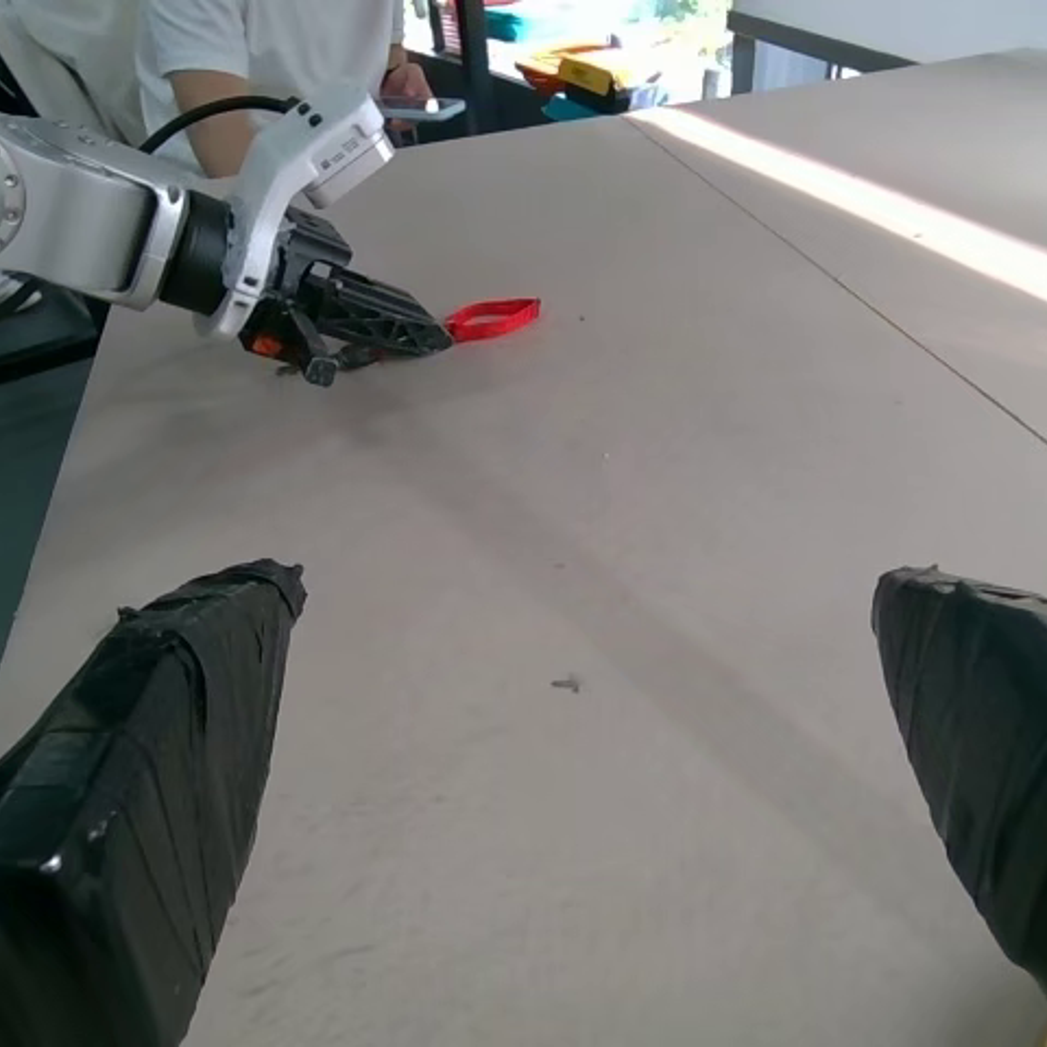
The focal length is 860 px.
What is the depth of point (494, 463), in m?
0.347
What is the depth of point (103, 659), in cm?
7.2
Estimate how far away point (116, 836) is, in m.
0.059
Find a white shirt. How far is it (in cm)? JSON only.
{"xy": [291, 44], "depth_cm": 98.9}
